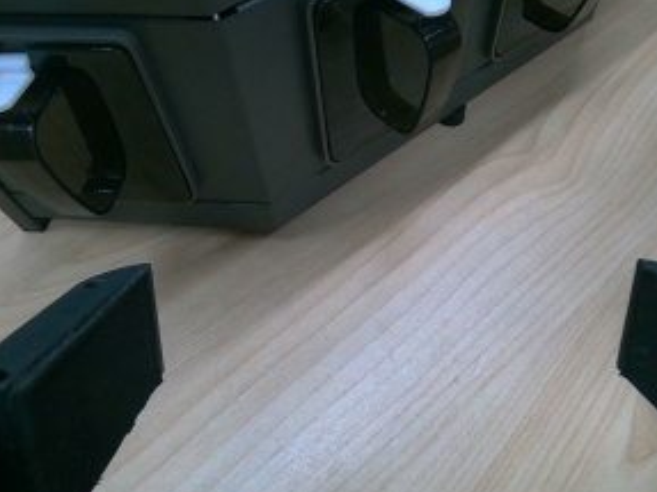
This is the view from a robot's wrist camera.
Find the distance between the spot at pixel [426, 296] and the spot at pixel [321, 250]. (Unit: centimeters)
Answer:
5.3
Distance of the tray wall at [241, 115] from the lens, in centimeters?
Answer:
15.7
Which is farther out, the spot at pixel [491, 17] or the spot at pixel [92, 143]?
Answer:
spot at pixel [491, 17]
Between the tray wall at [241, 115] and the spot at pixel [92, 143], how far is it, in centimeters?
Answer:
5.4
